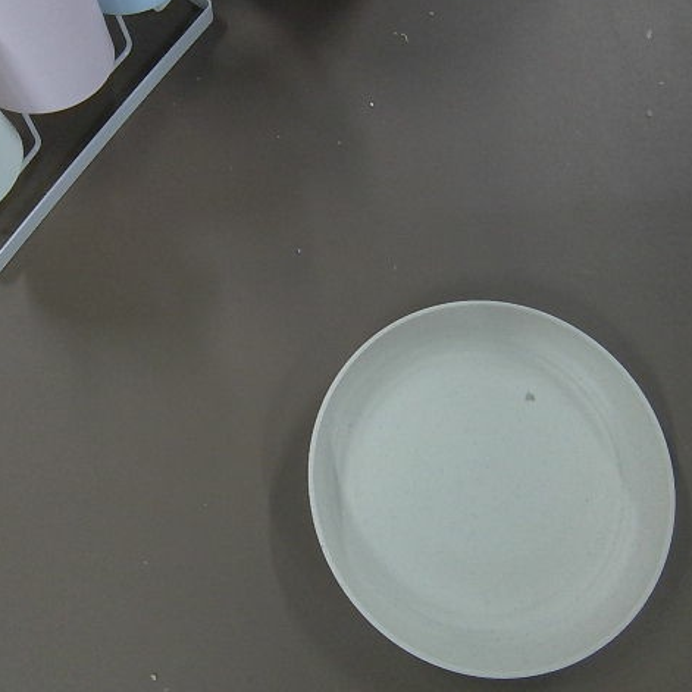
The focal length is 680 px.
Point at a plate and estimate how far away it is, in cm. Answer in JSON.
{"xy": [492, 478], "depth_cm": 39.2}
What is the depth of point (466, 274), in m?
0.421
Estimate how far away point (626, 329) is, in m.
0.414
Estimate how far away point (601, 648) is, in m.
0.375
